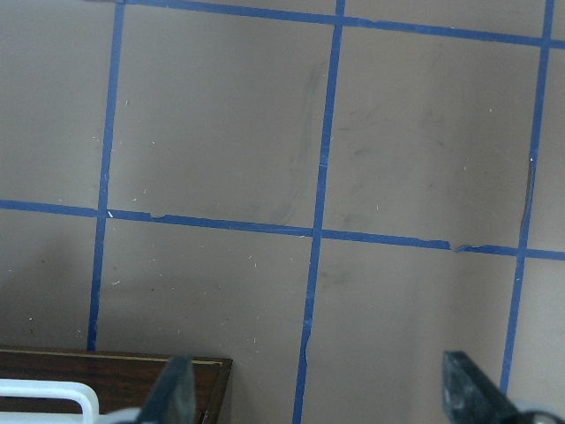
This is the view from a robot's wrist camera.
How far apart, point to point, are point [125, 267] and point [150, 373] (inches)?
4.7 inches
Can you tell how far point [289, 196] is from the camera (inches)?
18.2 inches
How far off is point [220, 85] from point [37, 33] (inches)?
8.2 inches
Roughly how far is point [289, 196] from point [87, 286] in the actual scene (inches)?
9.8 inches
What distance separates point [150, 373] from the camera (inches)?
16.8 inches
